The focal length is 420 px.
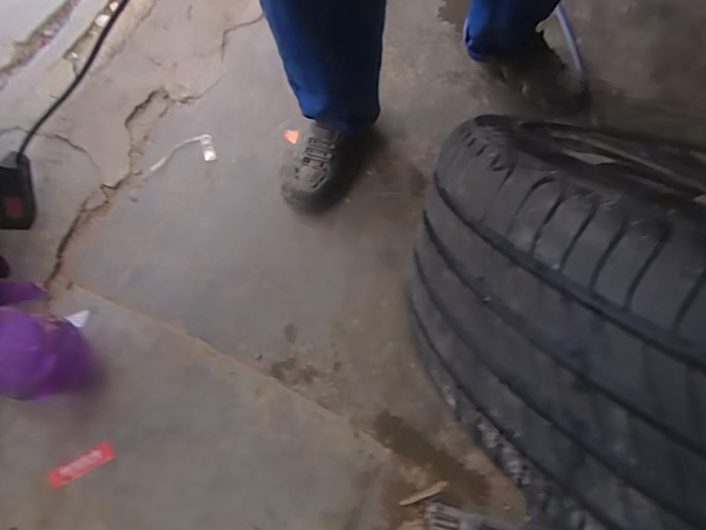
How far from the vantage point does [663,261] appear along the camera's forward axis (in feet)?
0.700

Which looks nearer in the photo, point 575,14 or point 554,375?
point 554,375

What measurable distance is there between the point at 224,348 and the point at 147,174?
1.196ft

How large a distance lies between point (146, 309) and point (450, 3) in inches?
35.53

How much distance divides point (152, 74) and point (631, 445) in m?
0.951

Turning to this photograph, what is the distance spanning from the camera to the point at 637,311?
22.0cm

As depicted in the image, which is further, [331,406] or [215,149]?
[215,149]

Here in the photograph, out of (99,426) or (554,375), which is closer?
(554,375)

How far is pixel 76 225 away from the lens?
2.419 ft

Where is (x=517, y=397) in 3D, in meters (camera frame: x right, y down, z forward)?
(0.113, 0.091, 0.286)

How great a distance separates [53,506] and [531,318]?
0.727m

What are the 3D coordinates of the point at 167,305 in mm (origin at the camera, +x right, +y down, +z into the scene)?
(-320, 70, 720)

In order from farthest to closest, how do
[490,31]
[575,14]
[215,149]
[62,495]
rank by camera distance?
[575,14] → [215,149] → [490,31] → [62,495]

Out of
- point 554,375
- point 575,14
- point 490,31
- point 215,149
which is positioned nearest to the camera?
point 554,375

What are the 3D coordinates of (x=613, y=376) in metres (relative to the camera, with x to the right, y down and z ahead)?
(0.146, 0.062, 0.234)

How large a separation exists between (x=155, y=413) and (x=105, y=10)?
2.651ft

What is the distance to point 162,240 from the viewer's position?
0.755 metres

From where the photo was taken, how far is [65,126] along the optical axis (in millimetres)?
765

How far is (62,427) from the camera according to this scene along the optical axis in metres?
0.646

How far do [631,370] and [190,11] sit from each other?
3.298ft

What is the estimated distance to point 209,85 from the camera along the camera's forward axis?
2.795 ft

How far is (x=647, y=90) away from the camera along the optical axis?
85.7cm

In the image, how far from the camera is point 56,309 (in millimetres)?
697
